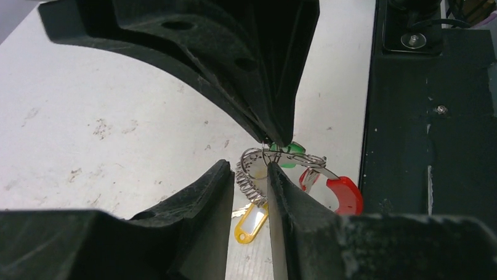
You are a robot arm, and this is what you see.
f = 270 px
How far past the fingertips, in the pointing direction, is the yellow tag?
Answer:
The yellow tag is 2.5 cm ahead.
